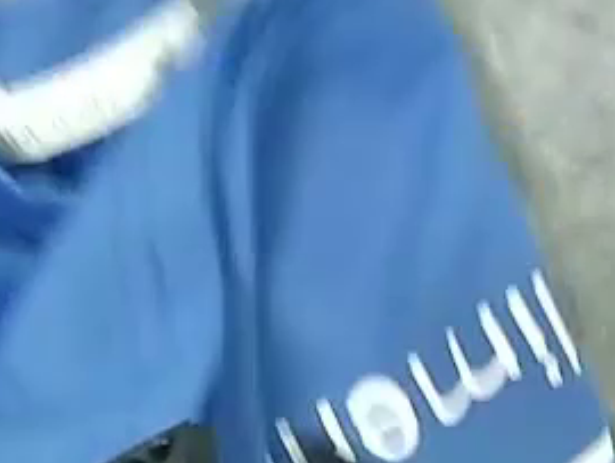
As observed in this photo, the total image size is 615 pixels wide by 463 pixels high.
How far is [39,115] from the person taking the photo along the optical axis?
178 mm

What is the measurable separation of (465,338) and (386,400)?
0.02 m

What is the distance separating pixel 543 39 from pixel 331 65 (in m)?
0.04

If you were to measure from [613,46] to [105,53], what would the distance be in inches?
3.76

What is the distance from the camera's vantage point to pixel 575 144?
0.20m

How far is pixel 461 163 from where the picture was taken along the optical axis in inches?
7.32

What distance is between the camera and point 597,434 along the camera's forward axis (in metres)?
0.19

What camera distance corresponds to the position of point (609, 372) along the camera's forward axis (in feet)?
0.69

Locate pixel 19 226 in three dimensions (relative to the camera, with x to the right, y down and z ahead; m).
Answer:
(-0.050, -0.001, 0.178)

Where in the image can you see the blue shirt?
(101, 279)

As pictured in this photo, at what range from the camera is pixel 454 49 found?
0.19 metres

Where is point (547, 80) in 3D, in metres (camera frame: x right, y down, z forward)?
(0.046, -0.029, 0.200)

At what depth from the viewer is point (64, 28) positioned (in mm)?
179

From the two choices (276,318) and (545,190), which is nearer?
(276,318)

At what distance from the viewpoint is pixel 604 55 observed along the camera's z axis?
7.86 inches
